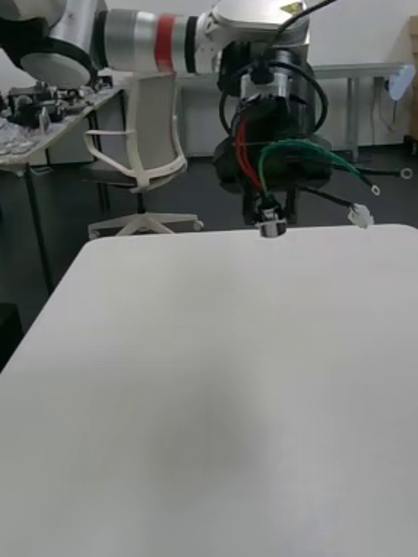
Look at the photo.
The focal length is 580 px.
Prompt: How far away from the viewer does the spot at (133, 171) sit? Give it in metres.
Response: 3.092 meters

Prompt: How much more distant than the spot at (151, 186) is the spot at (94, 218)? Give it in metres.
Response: 0.743 meters

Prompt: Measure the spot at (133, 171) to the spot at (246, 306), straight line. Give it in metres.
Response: 2.298 meters

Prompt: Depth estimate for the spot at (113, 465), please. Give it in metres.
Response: 0.598 meters

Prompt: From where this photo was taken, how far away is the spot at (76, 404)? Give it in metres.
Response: 0.705 meters

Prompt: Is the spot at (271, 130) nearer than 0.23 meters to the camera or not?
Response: no

